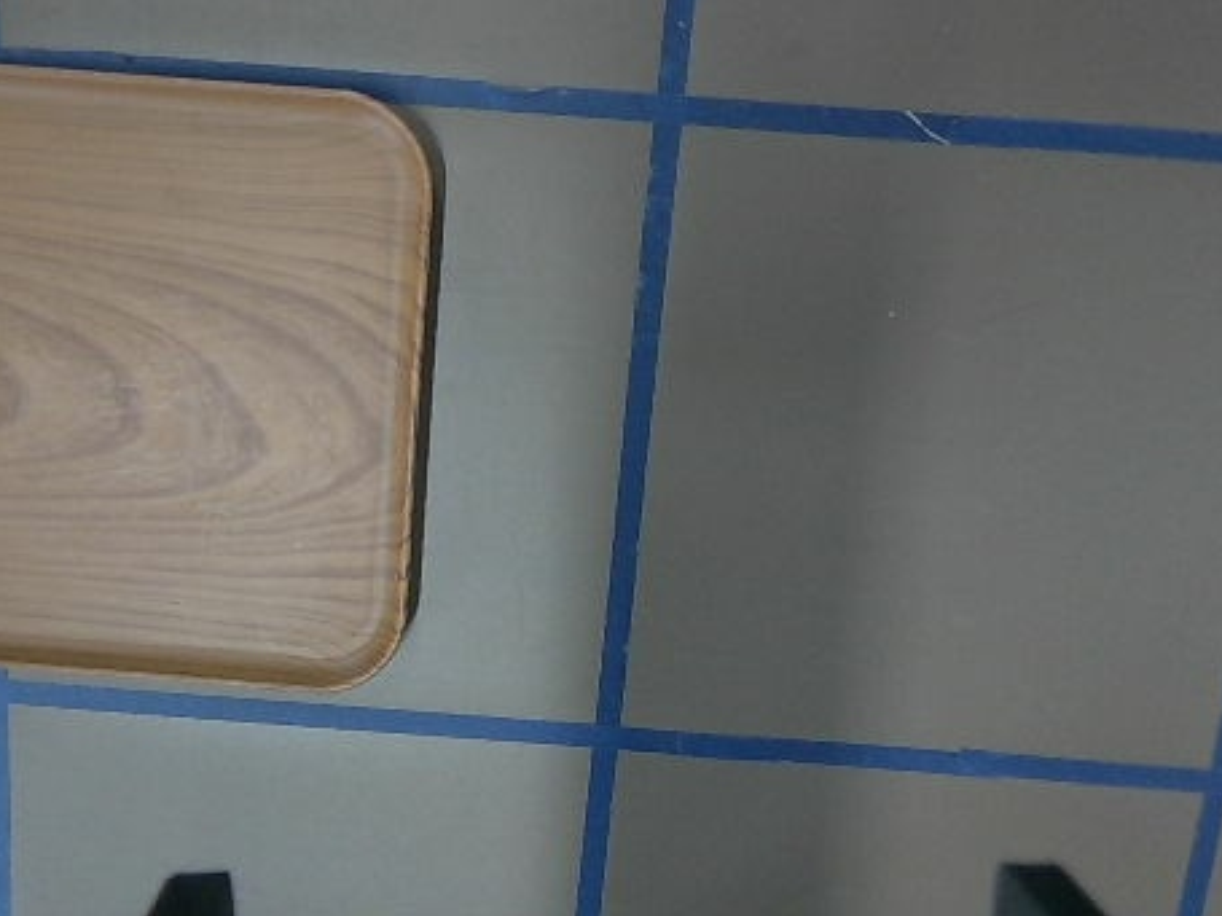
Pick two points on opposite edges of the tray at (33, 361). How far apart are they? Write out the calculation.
Actual size ≈ 22.7 cm
Edges: (2, 663), (47, 71)
Size in the image = √((47 − 2)² + (663 − 71)²) = 594 px
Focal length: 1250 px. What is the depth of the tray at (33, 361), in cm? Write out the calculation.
Depth = focal length × actual size ÷ size in the image = 1250 × 22.7 ÷ 594 = 47.8 cm
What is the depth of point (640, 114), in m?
0.442
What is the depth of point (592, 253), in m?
0.453
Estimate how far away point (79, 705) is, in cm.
49.6
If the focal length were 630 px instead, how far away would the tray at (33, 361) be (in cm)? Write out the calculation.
Depth = focal length × actual size ÷ size in the image = 630 × 22.7 ÷ 594 = 24.1 cm
